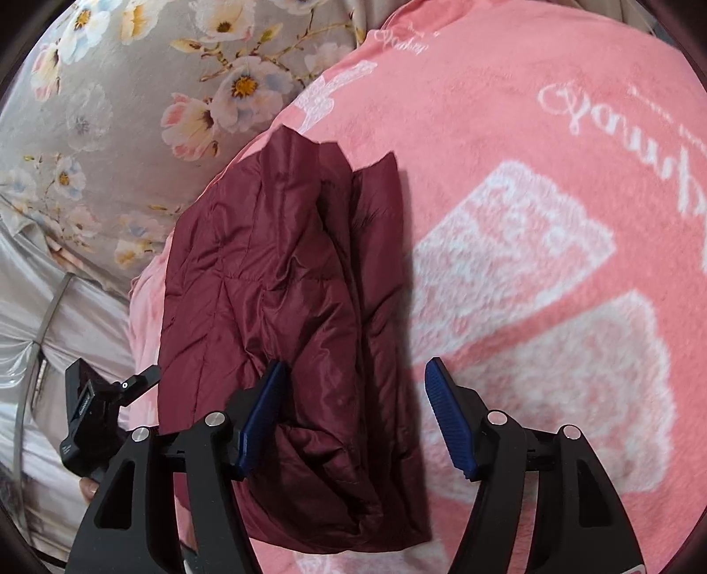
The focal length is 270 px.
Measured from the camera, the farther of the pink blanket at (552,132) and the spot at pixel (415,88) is the spot at pixel (415,88).
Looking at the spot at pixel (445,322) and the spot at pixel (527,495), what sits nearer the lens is the spot at pixel (527,495).
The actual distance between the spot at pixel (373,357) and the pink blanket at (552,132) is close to 0.18 meters.
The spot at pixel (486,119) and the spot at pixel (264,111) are 0.65 meters apart.
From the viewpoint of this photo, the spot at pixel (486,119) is 0.16 meters away.
